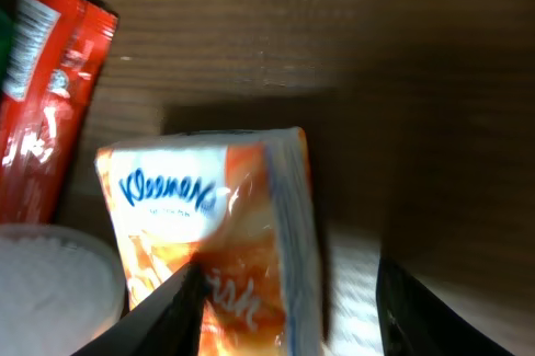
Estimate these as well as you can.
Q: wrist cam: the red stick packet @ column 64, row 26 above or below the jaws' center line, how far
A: 0.063 meters up
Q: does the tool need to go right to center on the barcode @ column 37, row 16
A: no
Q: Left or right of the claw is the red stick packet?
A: left
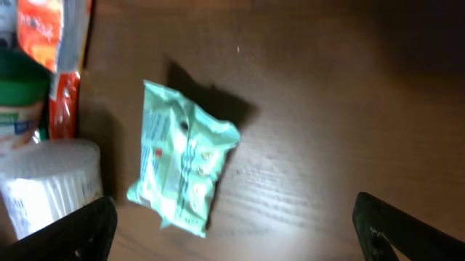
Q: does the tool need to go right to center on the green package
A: no
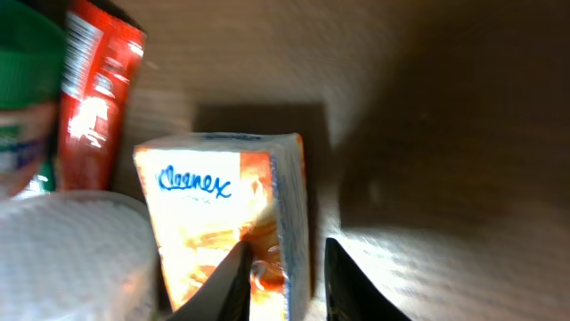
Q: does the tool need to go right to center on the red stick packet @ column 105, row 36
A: no
